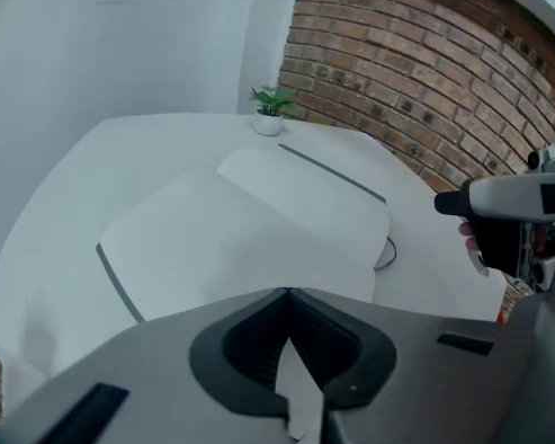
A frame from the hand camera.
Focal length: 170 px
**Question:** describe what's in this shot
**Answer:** A fisheye view from above a gripper shows a white table with large flat white pieces with dark edge strips, a small potted plant at the back, and a hand holding a black and white device on the right.

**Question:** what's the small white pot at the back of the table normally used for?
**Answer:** Holding a plant

**Question:** From the camera's point of view, which is nearer: point (347, 150) or the point at (261, 231)? Answer in a sentence.
**Answer:** The point at (261, 231) is closest.

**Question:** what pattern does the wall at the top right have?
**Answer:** Brickwork

**Question:** Which would the camera see as farther away: point (402, 168) or point (182, 161)? Tell me briefly.
**Answer:** Point (402, 168), by depth.

**Question:** Distance from point (404, 205) to the point at (261, 231)? Tell me briefly.
**Answer:** About 26.0 centimetres, straight-line.

